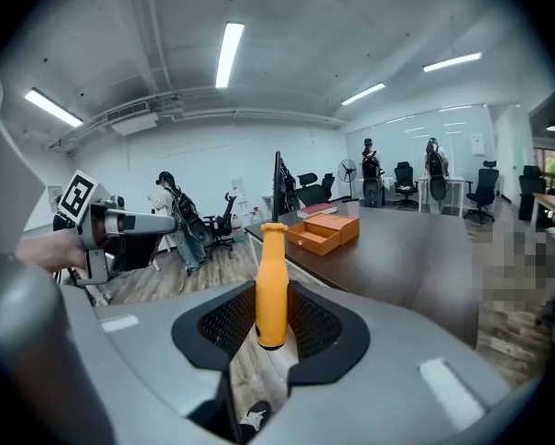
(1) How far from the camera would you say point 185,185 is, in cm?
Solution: About 269.7 centimetres.
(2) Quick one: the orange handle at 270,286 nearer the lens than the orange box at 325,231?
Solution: Yes.
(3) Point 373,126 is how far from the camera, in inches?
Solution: About 123.1 inches.
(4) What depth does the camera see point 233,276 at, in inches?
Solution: About 66.9 inches.
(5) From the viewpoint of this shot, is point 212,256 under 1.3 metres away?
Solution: No.
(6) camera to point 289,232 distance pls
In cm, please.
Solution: About 65.2 centimetres.
